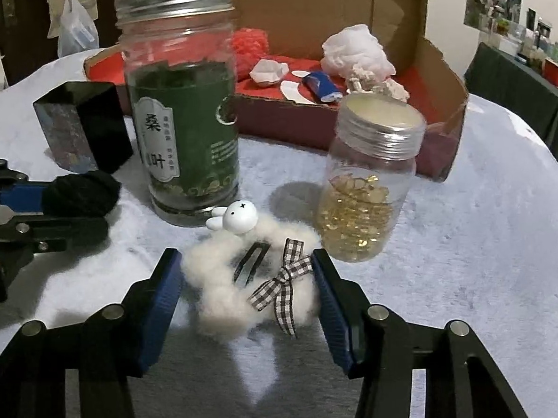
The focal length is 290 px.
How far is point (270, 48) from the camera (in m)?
0.434
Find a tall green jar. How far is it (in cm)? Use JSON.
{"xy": [179, 58], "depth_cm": 11.3}
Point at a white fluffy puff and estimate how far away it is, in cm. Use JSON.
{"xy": [226, 313], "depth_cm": 9.8}
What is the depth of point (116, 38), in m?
1.427
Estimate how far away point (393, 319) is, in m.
0.068
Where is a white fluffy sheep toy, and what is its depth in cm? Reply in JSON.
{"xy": [251, 272], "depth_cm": 10.8}
